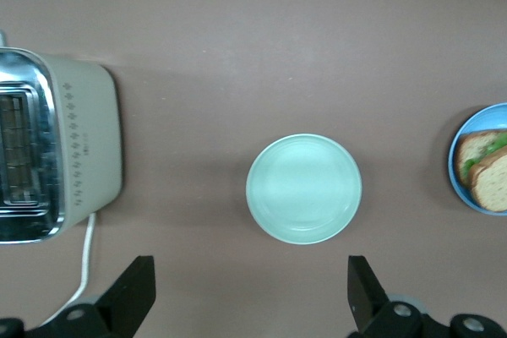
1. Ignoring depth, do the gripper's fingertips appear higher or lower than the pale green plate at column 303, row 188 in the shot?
lower
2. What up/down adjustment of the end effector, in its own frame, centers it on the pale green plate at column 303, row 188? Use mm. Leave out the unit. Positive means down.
66
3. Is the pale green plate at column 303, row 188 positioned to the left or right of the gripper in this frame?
right
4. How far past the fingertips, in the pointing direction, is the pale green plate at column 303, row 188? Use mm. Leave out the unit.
423
